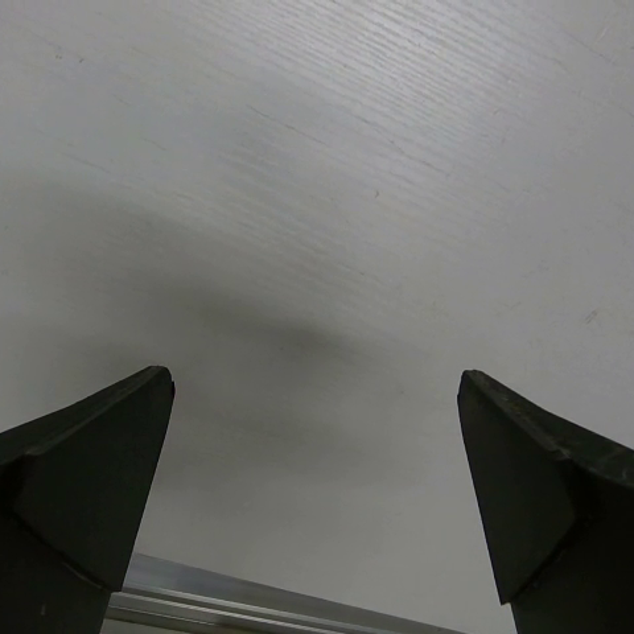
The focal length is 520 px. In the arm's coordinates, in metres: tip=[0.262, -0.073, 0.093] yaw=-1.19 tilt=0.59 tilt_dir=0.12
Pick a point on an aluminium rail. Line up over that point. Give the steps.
Aluminium rail: at (263, 605)
Spot straight below the gripper: (288, 303)
Offset right in the image: about -0.018 m
Offset up in the image: about -0.177 m
Image right, in the arm's axes = (cos(yaw), sin(yaw)) = (cos(-1.19), sin(-1.19)) = (0.372, -0.928)
Image up, in the arm's axes = (-sin(yaw), cos(yaw)) = (0.928, 0.372)
Move = offset right * image right + offset up * image up = -0.018 * (0.372, -0.928) + (-0.177) * (0.928, 0.372) = (-0.171, -0.049) m
Target = tip + move = (0.262, -0.073) + (-0.171, -0.049) = (0.091, -0.122) m
Distance to move = sqrt((-0.171)^2 + (-0.049)^2) = 0.178 m
Lined up to begin with (within 0.02 m)? 0.178 >= 0.02, so no
